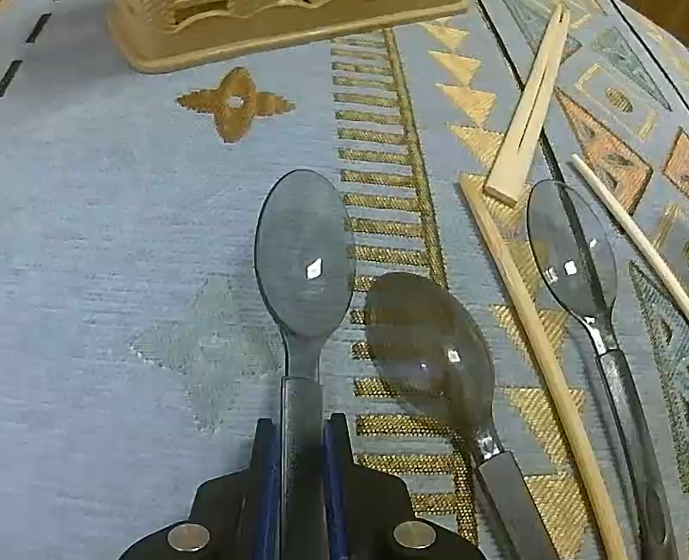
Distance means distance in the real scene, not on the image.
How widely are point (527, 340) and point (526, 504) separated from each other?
5.1 centimetres

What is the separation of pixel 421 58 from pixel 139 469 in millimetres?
204

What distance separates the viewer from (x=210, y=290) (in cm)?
14.8

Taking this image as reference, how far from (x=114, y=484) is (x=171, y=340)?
42 mm

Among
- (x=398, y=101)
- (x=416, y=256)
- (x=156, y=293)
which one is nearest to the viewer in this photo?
(x=156, y=293)

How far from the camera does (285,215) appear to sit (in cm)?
14.7

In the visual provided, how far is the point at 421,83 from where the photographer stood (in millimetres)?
216

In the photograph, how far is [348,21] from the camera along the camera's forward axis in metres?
0.225

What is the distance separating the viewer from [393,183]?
0.593 feet

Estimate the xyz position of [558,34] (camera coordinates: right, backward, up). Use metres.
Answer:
(0.127, -0.266, 0.143)

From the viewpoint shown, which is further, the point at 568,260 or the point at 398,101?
the point at 398,101

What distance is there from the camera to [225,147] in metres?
0.178

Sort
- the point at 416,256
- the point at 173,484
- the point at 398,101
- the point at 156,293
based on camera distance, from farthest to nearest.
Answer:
the point at 398,101
the point at 416,256
the point at 156,293
the point at 173,484

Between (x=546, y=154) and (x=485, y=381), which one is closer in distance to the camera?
(x=485, y=381)

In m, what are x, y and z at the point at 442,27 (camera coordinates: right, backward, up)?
(0.052, -0.247, 0.130)

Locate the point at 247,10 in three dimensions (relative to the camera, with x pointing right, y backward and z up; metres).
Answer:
(-0.038, -0.194, 0.111)

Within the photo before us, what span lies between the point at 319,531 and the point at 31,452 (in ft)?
0.253

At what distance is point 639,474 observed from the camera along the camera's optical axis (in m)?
0.138

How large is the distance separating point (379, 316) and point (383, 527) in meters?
0.079

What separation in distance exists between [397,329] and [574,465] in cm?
6.7

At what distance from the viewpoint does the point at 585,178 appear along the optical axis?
20.3 centimetres

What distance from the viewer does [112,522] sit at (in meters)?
0.110

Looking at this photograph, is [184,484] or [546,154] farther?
[546,154]
